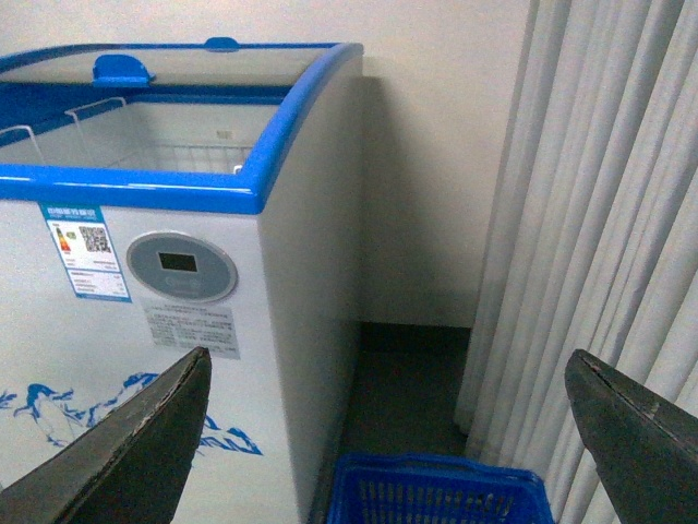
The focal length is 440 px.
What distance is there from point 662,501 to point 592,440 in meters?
0.017

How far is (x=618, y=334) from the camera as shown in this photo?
0.470 m

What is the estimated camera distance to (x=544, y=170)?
625mm

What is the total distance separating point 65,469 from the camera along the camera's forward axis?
0.063 m

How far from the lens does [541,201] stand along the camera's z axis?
644 millimetres

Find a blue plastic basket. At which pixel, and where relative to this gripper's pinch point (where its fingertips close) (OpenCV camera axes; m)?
[436,492], offset (0.136, 0.348, 0.607)

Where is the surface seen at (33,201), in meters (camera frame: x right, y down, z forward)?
(-0.302, -0.063, 0.411)

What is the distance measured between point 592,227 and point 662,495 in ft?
1.693

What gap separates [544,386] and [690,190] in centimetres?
37.4

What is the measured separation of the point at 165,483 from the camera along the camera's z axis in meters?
0.080

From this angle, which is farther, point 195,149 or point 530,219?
point 195,149

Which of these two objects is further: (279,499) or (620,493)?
(279,499)

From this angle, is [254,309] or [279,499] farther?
[279,499]

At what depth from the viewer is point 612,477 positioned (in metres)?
0.085

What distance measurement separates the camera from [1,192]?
0.409 meters

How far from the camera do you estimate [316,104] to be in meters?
0.542

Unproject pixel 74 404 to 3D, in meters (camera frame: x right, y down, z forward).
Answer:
(-0.351, 0.175, 0.549)

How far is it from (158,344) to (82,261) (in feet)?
0.379
